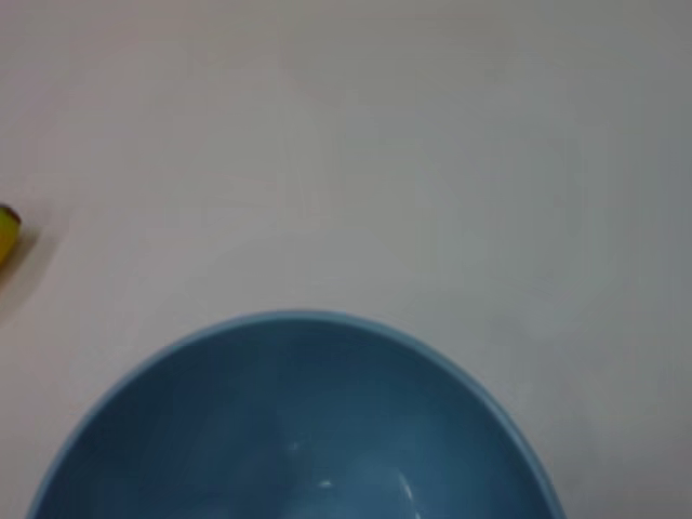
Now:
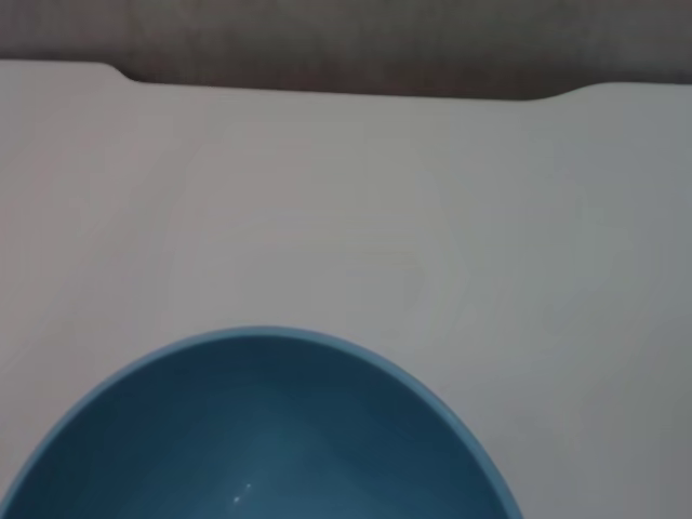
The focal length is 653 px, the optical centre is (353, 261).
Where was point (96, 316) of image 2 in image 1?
[209, 81]
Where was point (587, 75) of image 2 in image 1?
out of view
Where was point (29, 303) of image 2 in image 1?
[132, 65]
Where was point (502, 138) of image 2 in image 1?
out of view
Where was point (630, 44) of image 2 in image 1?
out of view
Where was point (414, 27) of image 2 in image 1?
out of view
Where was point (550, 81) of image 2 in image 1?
out of view
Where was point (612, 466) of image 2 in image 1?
out of view
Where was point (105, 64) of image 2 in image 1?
out of view
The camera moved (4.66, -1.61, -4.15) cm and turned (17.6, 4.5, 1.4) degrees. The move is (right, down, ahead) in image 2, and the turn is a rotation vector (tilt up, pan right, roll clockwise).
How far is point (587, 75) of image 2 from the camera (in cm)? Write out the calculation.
Match in image 1: out of view, so can't triangulate
Depth ≈ 46.3 cm
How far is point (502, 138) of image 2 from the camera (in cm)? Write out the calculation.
Match in image 1: out of view, so can't triangulate
Depth ≈ 42.3 cm
